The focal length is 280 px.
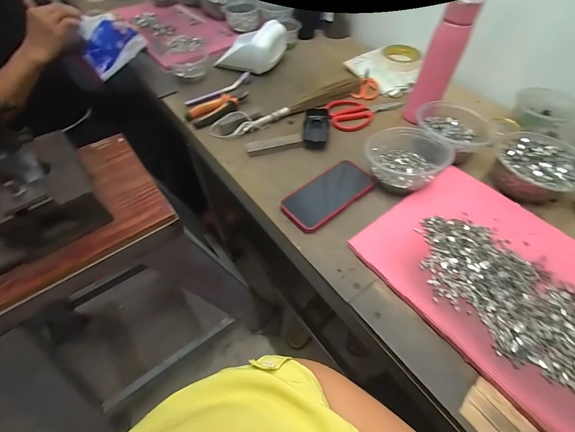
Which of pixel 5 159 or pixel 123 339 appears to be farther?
pixel 123 339

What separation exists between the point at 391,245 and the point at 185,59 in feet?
2.36

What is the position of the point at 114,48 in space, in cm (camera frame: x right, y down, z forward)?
(-41.7, -40.5, 67.5)

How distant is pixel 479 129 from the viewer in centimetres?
54.2

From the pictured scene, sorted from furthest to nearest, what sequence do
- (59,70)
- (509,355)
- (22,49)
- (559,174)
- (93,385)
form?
(93,385)
(59,70)
(22,49)
(559,174)
(509,355)

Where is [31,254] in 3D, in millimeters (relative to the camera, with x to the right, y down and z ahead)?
(-419, 63, 458)

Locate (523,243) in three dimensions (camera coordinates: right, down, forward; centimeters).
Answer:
(35.1, 4.1, 41.6)

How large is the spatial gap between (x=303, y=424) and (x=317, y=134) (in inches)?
19.66

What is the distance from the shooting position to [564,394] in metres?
0.30

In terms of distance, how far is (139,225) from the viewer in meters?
0.51

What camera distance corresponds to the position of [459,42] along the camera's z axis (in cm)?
49.6

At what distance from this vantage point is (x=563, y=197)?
47.4 cm

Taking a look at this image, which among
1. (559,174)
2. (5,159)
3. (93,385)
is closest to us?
(5,159)

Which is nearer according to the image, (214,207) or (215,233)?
(214,207)

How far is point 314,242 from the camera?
44.0 centimetres

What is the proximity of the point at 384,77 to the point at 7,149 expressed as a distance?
0.76m

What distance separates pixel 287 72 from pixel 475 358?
0.73 meters

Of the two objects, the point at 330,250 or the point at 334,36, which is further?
the point at 334,36

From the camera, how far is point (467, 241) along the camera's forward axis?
1.325ft

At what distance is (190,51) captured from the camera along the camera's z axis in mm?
778

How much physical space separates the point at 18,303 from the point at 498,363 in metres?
0.67

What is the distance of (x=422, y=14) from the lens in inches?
32.21

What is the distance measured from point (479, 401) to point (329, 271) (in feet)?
0.72
